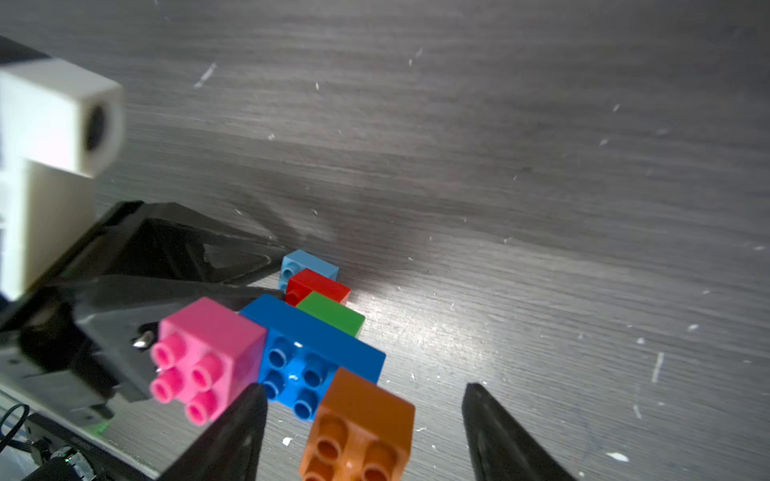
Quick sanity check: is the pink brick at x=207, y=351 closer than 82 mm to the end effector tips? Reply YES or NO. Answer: YES.
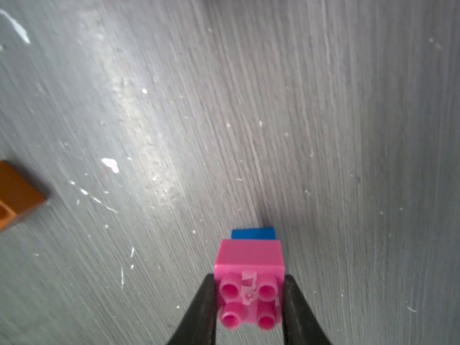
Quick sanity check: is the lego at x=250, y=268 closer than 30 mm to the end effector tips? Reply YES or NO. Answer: YES.
